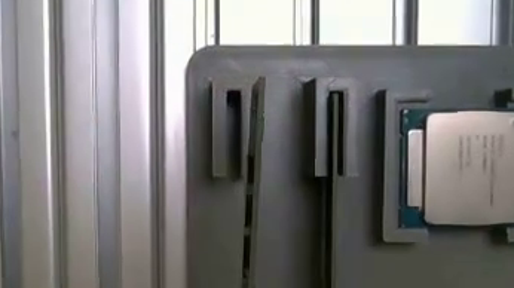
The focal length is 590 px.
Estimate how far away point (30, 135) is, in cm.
23.2
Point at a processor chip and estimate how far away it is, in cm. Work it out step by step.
Location: (474, 149)
Edges: (476, 112), (476, 224)
Span in pixels = 224 - 112 = 112 px
True span ≈ 4.1 cm
Distance from the camera = focal length × true span / span in pixels = 590 × 4.1 / 112 = 21.6 cm
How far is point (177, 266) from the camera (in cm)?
23.4
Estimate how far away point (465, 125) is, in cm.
21.2
